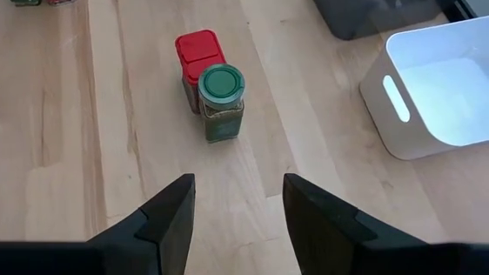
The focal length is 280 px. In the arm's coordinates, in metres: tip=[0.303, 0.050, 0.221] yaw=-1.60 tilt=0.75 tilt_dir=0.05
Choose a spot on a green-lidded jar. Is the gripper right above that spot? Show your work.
Green-lidded jar: at (221, 78)
Spot straight below the gripper: (234, 226)
Gap right in the image ~ -0.011 m
Gap up in the image ~ 0.128 m
Image right, in the arm's axes = (cos(yaw), sin(yaw)) = (cos(-1.60), sin(-1.60)) = (-0.029, -1.000)
Image up, in the arm's axes = (-sin(yaw), cos(yaw)) = (1.000, -0.029)
Move = gap right * image right + gap up * image up = -0.011 * (-0.029, -1.000) + 0.128 * (1.000, -0.029) = (0.128, 0.007) m
Target = tip + move = (0.303, 0.050) + (0.128, 0.007) = (0.431, 0.057) m
Distance to move = sqrt(0.128**2 + 0.007**2) = 0.128 m
Lined up (within 0.02 m)? 0.128 >= 0.02, so no
